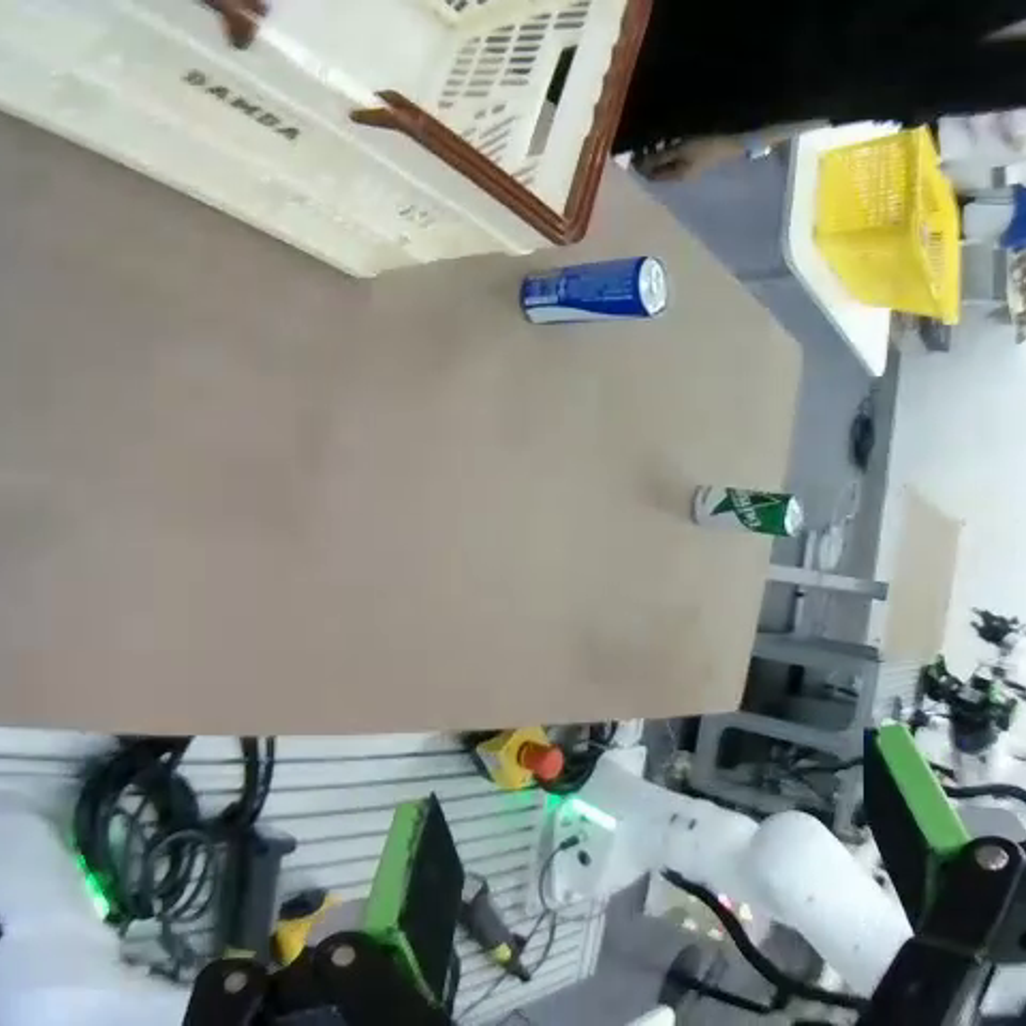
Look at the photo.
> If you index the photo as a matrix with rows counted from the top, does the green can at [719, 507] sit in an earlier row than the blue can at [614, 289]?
No
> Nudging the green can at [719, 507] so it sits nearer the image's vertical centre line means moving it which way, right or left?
Left
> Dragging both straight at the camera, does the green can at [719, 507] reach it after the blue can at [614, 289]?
Yes
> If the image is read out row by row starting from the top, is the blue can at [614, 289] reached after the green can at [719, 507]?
No
